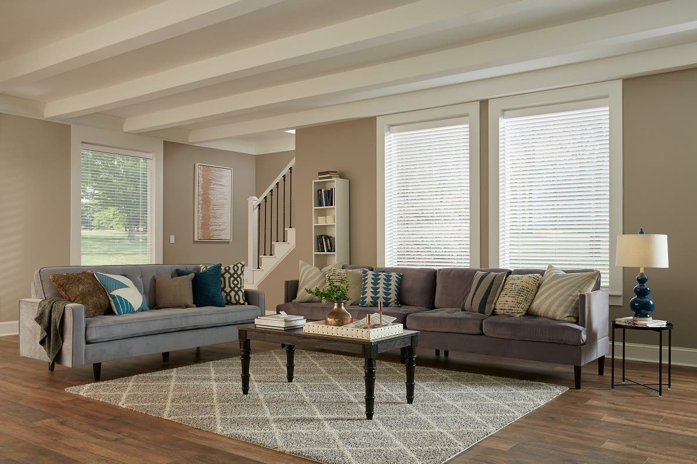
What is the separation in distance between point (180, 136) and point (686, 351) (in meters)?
7.18

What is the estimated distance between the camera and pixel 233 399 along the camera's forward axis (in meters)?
3.86

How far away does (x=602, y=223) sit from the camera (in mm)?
5555

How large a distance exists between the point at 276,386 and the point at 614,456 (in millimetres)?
2297

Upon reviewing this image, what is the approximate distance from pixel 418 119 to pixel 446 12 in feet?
8.29

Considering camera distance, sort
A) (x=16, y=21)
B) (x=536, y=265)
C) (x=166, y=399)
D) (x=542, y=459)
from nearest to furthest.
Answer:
(x=542, y=459) < (x=166, y=399) < (x=16, y=21) < (x=536, y=265)

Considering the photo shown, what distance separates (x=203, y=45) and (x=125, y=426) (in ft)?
11.1

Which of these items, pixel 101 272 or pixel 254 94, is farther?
pixel 254 94

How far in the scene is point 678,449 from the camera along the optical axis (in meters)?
2.96

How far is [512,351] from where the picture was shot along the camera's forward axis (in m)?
4.53

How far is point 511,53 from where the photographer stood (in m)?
4.96

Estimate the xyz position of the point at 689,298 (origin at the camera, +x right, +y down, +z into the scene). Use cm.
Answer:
(300, 58, 508)

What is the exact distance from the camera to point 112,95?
260 inches

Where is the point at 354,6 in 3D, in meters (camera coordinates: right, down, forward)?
(0.04, -1.72, 4.40)

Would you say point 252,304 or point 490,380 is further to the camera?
point 252,304

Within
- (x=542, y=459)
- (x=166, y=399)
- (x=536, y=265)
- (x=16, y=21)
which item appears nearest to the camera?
(x=542, y=459)

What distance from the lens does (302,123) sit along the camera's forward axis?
750 cm

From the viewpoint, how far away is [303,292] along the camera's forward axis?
612cm

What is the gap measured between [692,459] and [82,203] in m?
7.50

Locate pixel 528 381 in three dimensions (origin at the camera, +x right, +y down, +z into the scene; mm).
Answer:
(1393, 1155, 4465)

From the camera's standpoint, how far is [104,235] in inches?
323

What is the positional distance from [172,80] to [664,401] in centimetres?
522

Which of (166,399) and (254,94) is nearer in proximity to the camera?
(166,399)
